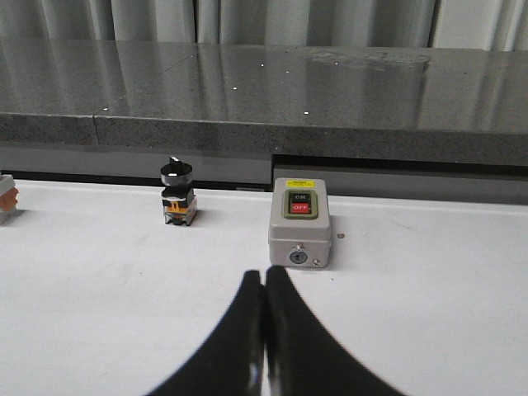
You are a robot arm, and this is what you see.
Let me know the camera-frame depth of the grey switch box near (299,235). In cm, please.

37.9 cm

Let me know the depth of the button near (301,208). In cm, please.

39.8 cm

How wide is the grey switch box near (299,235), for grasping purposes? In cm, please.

5.6 cm

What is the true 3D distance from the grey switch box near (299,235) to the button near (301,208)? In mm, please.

31 mm

